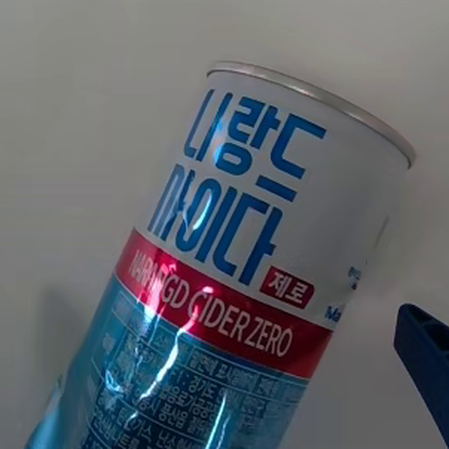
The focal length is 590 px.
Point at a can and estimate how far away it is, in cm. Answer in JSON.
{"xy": [204, 353], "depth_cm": 10.8}
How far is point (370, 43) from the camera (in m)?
0.160
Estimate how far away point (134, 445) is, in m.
0.107
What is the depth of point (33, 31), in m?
0.184
